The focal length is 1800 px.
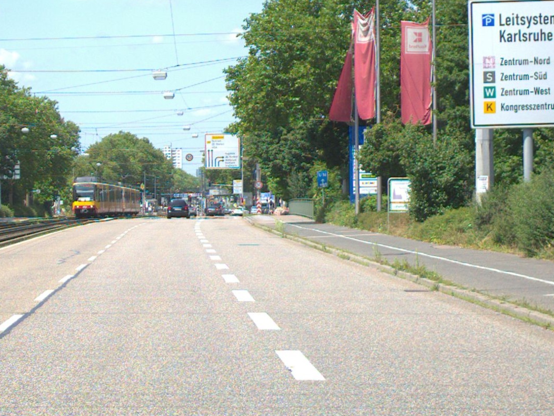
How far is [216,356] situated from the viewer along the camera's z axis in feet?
54.2

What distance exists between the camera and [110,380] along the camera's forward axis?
47.5 ft

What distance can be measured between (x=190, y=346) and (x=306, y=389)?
3.54 m

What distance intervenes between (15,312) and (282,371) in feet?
25.3

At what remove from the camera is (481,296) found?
2638 cm

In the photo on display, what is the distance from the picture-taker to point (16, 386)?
14.0 metres

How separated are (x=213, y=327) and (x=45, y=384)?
20.6 feet

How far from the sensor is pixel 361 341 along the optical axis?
18.3m

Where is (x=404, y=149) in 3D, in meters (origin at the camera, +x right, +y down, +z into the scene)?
(4.77, -2.16, 67.90)

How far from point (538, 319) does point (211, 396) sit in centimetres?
907

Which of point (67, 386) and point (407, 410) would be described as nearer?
point (407, 410)

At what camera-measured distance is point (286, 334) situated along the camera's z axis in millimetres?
18937

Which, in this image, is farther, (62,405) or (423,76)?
(423,76)

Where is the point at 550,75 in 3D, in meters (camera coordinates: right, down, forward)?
(6.38, -3.08, 42.57)

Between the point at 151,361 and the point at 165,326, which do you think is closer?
the point at 151,361

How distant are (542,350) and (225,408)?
19.1 feet

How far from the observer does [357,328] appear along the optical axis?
19.8 m

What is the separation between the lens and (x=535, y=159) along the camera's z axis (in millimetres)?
49818

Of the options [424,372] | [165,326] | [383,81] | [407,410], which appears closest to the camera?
[407,410]

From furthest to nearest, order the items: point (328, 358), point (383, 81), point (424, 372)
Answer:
point (383, 81) > point (328, 358) > point (424, 372)

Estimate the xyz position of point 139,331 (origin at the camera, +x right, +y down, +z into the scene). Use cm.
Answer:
(-148, 133, 1941)

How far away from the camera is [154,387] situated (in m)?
13.9

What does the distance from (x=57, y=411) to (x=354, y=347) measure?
589 centimetres
